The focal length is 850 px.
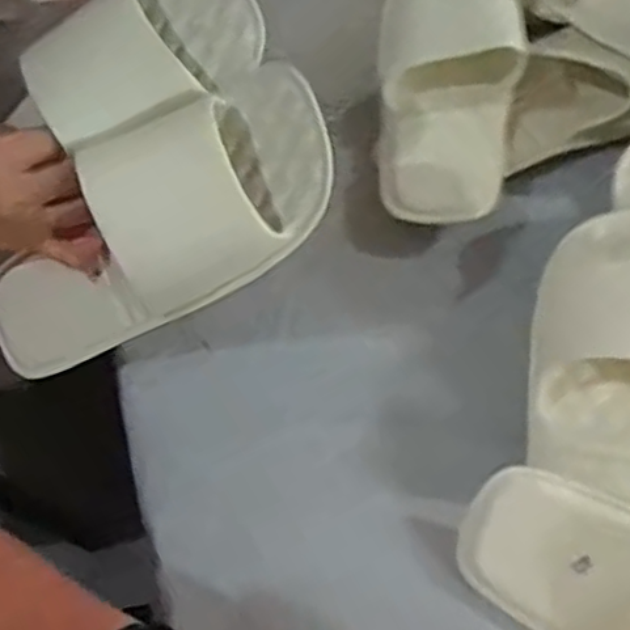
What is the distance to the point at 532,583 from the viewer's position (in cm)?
46.2

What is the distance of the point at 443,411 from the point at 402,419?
25 millimetres

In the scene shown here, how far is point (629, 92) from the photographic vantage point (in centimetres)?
60.3

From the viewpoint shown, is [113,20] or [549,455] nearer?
[549,455]

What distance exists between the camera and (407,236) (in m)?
0.59

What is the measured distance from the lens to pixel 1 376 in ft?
2.65

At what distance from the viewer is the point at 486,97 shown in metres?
0.62

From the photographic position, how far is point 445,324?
0.56 m

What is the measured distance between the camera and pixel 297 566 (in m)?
0.50

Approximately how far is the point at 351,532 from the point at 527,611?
0.10 m

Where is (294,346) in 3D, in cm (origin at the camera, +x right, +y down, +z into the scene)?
(-1.4, 2.0, 54.3)

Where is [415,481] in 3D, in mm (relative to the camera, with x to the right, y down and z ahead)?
(59, 97, 504)

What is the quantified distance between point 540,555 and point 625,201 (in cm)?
22.2

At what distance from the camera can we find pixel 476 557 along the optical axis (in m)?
0.47

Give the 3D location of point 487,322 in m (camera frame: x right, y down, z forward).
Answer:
(0.112, 0.005, 0.560)

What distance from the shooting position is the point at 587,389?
1.605 feet

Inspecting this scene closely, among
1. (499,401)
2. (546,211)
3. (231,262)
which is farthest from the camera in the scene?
(546,211)

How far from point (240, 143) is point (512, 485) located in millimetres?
249

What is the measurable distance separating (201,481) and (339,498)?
0.09 m

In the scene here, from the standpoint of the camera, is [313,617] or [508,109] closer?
[313,617]

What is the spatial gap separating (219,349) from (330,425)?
90 mm

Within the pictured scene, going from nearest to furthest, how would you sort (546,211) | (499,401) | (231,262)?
(231,262), (499,401), (546,211)

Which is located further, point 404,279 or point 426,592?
point 404,279
